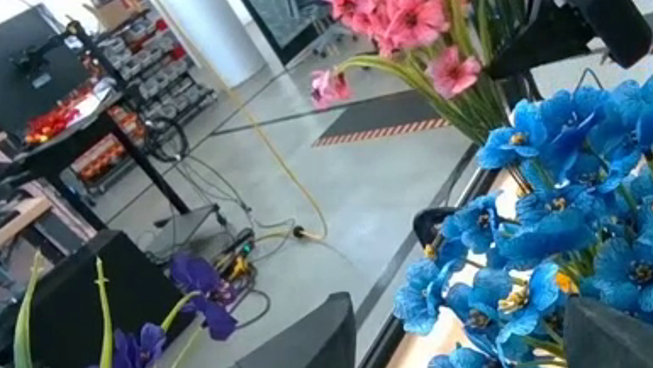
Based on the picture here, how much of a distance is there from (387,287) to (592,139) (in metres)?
2.055

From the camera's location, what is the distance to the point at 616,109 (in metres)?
0.190

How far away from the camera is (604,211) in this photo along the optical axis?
0.185m

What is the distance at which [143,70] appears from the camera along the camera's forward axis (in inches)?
234.84

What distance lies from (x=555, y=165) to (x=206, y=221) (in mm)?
3628

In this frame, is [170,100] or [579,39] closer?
[579,39]

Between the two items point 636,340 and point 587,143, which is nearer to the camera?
point 636,340

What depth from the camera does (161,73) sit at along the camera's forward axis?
6071 mm

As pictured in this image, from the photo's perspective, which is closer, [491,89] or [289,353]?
[289,353]

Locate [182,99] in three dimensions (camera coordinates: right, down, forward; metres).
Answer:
(-1.483, -0.880, 6.153)

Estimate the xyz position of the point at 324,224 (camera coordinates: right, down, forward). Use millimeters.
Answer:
(0, 217, 2933)

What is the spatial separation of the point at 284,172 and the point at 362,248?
4.633 ft

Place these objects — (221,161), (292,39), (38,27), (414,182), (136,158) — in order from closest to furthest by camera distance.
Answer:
(414,182) < (38,27) < (136,158) < (221,161) < (292,39)

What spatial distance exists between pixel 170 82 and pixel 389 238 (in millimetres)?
4257

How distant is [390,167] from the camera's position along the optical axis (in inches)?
120.71

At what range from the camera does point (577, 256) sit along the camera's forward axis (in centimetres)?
19.7

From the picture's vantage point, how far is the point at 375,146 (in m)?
3.409

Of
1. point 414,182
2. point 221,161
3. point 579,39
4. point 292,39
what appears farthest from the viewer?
point 292,39

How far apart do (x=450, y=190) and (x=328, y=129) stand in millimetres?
1664

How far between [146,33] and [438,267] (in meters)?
6.216

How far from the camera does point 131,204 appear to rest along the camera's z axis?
4.716m

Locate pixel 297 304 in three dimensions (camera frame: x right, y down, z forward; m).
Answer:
(-0.122, 0.535, 2.454)

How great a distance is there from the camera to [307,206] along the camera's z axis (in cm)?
323.1
